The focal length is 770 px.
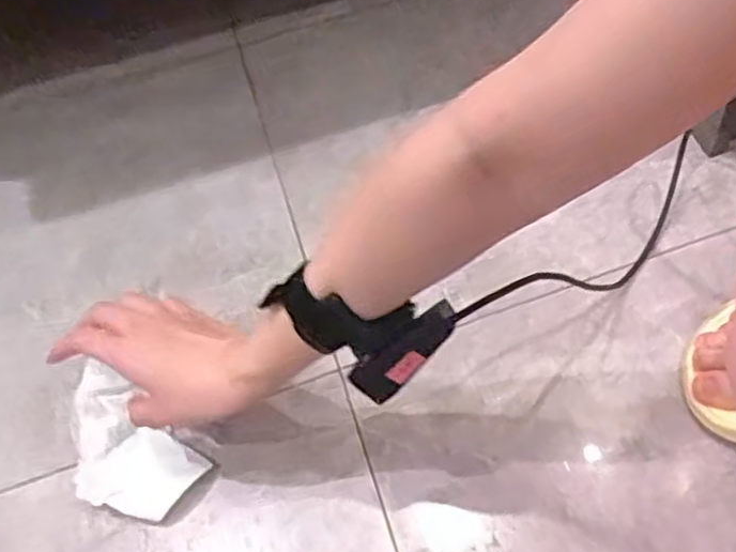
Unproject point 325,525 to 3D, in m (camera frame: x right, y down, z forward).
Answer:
(-0.028, 0.171, 0.536)

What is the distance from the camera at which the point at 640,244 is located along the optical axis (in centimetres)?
60.1

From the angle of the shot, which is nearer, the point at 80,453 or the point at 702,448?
the point at 702,448

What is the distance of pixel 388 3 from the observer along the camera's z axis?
83.3 centimetres

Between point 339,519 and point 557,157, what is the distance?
33.3 centimetres

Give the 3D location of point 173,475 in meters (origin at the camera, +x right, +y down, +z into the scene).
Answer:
(-0.133, 0.139, 0.561)

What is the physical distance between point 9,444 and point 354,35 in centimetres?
50.3

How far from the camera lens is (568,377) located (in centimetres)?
55.9

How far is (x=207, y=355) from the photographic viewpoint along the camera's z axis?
496 millimetres

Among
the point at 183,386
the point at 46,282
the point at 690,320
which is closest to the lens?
the point at 183,386

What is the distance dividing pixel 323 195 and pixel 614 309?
277 millimetres

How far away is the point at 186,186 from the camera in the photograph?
71.2 centimetres

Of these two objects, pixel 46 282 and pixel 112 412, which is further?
pixel 46 282

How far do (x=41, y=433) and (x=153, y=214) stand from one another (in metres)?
0.200

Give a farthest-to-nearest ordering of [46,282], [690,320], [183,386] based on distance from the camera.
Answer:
[46,282], [690,320], [183,386]

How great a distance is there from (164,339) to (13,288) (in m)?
0.252

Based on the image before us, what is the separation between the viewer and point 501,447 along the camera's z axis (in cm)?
54.0

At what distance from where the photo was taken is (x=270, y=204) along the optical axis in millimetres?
713

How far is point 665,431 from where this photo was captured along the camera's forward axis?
1.717 ft

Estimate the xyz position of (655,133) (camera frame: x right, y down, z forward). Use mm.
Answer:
(110, -55, 281)

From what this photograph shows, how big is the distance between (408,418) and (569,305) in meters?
0.157

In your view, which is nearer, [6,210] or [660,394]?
[660,394]

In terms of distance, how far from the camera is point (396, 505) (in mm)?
533
